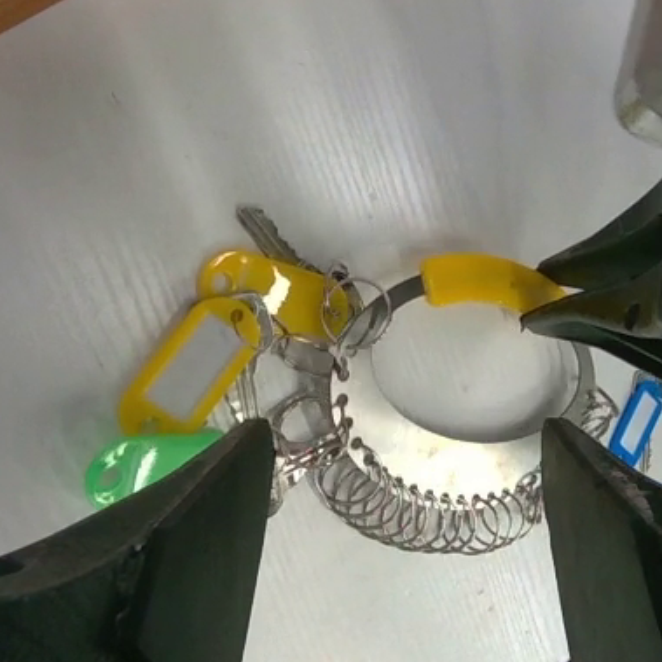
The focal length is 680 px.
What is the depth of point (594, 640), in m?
0.10
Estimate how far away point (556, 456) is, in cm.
12.7
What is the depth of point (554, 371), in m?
0.29
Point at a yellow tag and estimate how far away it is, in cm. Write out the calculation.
Position in the image: (187, 376)
Endpoints: (147, 430), (242, 302)
Apparent size = sqrt((242 - 147)**2 + (430 - 302)**2) = 159 px
Real size ~ 4.4 cm
Distance from the camera = focal length * real size / apparent size = 680 * 4.4 / 159 = 18.8 cm
